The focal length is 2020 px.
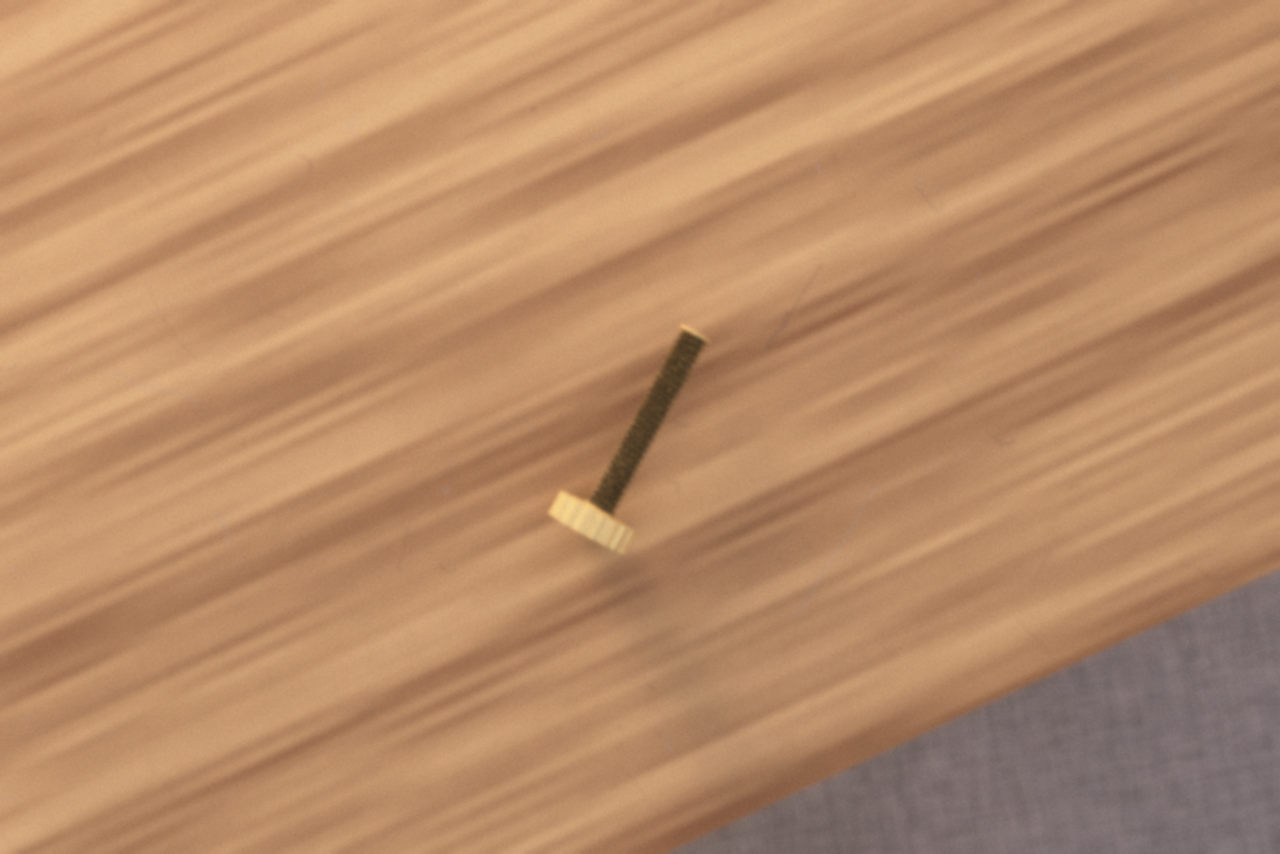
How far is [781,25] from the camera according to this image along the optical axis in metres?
0.284

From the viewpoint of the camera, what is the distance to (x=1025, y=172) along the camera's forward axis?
0.932 ft

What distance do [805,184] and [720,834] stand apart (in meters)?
0.366

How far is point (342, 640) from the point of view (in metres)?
0.283

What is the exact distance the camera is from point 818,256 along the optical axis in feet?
0.931

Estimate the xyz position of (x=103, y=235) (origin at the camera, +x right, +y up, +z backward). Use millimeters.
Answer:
(-75, 27, -284)

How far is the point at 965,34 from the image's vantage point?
284 mm

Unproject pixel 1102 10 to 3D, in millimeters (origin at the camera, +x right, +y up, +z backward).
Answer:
(65, 59, -284)

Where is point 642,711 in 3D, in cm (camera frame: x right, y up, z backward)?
(0.0, -4.0, -28.3)

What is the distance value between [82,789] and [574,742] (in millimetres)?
69

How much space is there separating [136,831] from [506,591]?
6.2 centimetres

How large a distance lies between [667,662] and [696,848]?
34.4 centimetres

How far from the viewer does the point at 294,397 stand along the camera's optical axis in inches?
11.17

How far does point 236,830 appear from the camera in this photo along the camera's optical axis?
28.3 cm

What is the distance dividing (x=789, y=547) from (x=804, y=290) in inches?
1.42

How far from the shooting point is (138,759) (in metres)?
0.283

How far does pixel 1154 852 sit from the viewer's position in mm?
614

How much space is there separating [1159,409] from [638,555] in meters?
0.076
